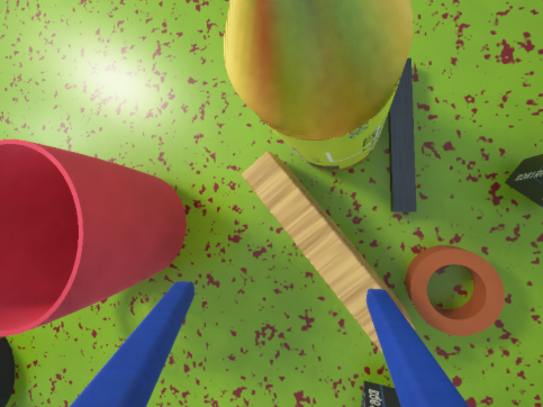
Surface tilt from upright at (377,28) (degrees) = 29
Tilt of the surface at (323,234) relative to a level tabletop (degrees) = 0
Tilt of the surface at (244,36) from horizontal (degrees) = 61
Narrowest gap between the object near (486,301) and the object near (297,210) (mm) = 6
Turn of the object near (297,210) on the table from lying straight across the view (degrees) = 51
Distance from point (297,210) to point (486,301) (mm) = 120
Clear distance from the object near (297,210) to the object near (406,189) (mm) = 34
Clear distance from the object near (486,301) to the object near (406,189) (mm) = 26
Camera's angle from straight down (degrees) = 15
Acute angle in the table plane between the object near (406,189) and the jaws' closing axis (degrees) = 87
